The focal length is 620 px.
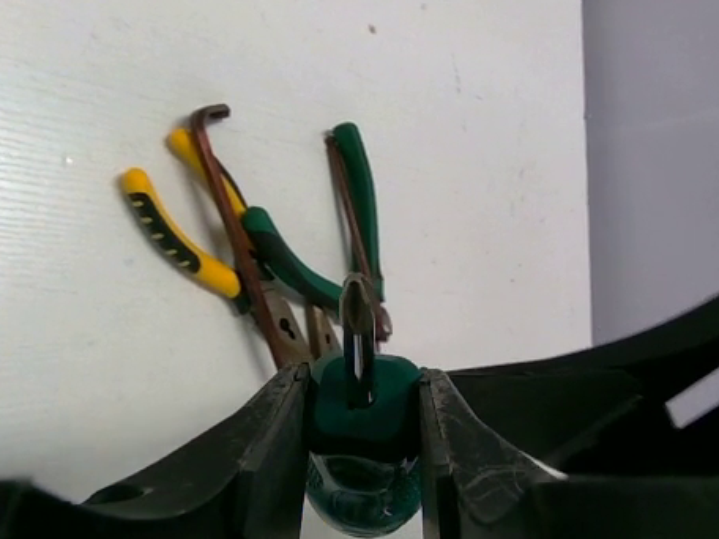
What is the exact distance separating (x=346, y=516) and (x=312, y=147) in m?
0.304

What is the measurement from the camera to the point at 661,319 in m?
0.728

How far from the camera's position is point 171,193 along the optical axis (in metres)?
0.332

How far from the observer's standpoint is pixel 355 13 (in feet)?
1.474

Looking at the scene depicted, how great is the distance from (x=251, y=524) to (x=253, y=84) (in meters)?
0.330

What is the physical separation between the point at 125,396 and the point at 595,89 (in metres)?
0.691

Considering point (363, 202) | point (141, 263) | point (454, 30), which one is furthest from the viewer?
point (454, 30)

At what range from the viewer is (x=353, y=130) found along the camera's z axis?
0.412 metres

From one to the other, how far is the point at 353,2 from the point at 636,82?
0.453m

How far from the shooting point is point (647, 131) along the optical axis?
0.738m

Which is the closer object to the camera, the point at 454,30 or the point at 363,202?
the point at 363,202

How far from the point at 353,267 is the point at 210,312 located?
120 mm

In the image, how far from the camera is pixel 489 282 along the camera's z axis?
56.3 centimetres

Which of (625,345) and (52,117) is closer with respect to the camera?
(625,345)

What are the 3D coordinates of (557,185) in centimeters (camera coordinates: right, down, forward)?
(21.9, -9.3, 68.1)

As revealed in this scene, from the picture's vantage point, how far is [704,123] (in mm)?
696

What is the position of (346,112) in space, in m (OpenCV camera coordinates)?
(-0.009, -0.108, 0.436)

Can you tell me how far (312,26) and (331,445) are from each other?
351 millimetres

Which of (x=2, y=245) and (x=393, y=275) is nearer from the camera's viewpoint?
(x=2, y=245)

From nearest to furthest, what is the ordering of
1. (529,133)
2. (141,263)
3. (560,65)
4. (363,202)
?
(141,263) → (363,202) → (529,133) → (560,65)

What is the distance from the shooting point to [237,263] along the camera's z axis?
356 millimetres

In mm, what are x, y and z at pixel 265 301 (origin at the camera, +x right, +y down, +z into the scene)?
(-53, 19, 355)

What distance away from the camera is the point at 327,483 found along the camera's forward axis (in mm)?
134
